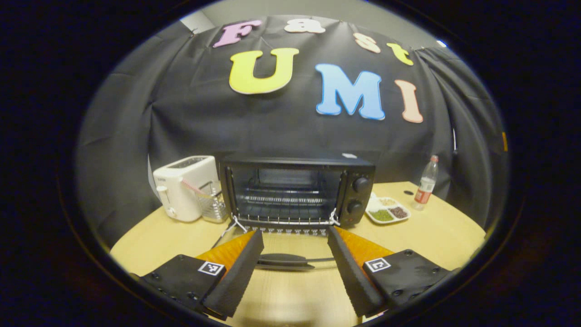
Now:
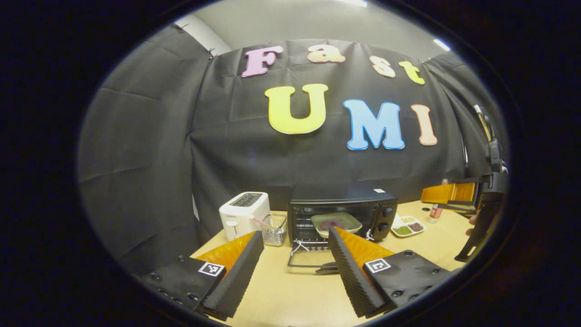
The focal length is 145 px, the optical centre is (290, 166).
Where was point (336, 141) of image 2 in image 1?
[302, 104]
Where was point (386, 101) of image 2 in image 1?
[365, 70]
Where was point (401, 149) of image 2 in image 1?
[380, 120]
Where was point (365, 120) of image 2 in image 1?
[339, 84]
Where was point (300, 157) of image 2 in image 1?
[258, 120]
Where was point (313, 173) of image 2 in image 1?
[273, 139]
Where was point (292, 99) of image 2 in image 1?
[258, 62]
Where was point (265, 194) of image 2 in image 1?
[211, 157]
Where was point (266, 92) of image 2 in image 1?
[232, 57]
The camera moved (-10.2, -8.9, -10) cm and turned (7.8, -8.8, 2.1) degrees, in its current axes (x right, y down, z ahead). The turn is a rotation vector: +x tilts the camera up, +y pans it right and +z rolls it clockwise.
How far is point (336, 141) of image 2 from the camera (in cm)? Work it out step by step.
In image 1: (302, 104)
Lens distortion: too large to triangulate
Depth ≈ 70.4 cm
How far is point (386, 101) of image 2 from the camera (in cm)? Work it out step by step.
In image 1: (365, 70)
Lens distortion: too large to triangulate
Depth ≈ 65.0 cm
